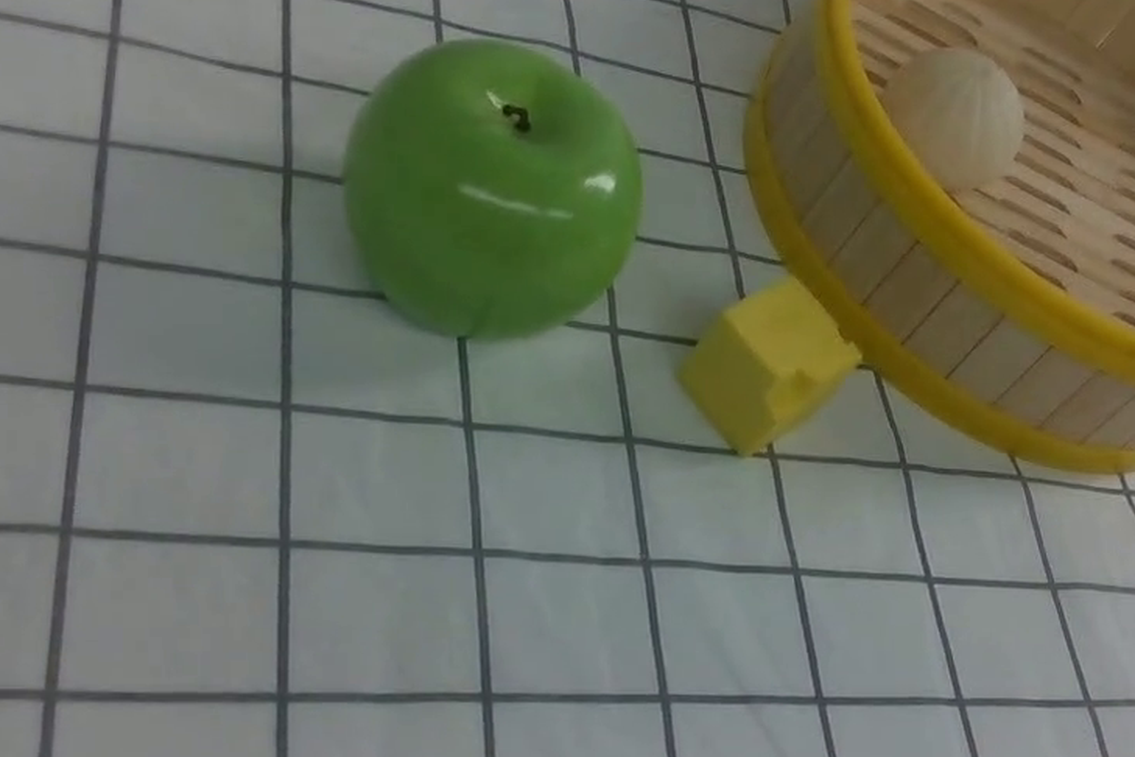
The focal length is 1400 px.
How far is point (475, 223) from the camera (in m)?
0.363
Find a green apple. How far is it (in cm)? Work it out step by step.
Pixel: (492, 167)
Endpoints: (344, 188), (640, 188)
Size in the image = 640 - 344 = 296 px
Physical size: about 7.8 cm
Distance from the camera = focal length * physical size / size in the image = 1400 * 7.8 / 296 = 36.9 cm
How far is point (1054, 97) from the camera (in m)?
0.581
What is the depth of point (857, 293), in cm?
46.3
